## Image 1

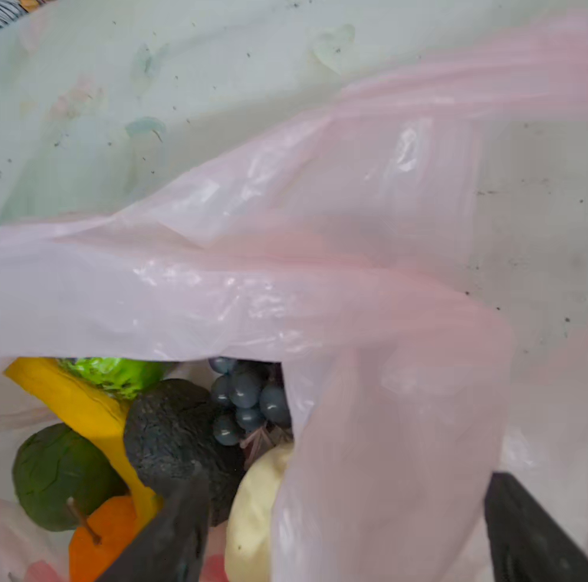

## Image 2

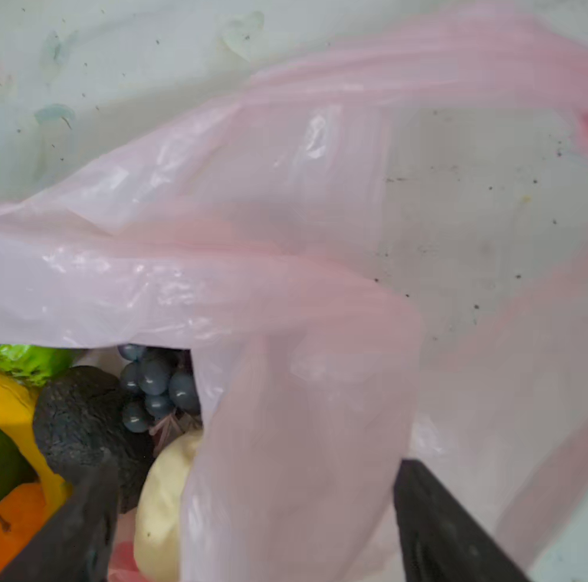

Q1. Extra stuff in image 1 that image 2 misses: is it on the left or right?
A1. left

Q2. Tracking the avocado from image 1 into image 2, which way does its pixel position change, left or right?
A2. left

